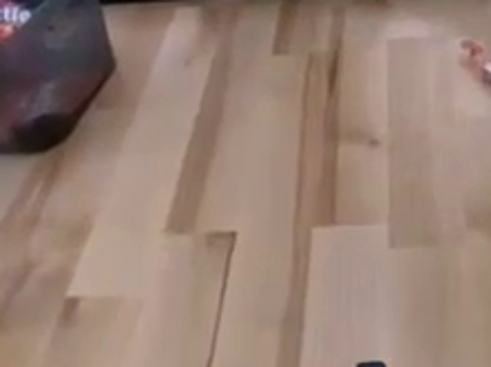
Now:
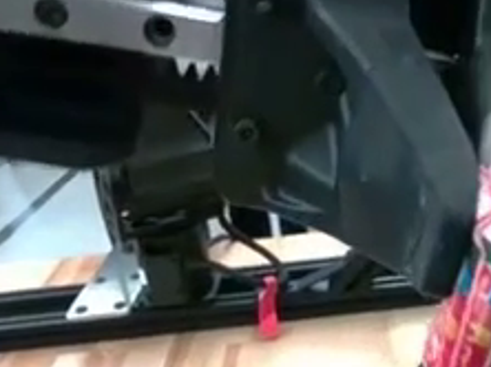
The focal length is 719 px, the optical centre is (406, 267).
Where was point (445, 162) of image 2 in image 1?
out of view
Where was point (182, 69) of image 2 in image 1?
out of view
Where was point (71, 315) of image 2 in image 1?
out of view
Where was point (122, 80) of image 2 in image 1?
moved
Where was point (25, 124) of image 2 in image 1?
moved
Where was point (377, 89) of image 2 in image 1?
out of view
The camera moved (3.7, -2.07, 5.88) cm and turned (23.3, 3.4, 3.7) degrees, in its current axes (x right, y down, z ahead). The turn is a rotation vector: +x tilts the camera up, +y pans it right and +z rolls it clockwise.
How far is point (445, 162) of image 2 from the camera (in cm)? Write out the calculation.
Same point in image 1: out of view, so can't triangulate
Estimated depth ≈ 9.3 cm
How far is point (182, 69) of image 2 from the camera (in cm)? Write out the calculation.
Same point in image 1: out of view, so can't triangulate
Estimated depth ≈ 14.9 cm
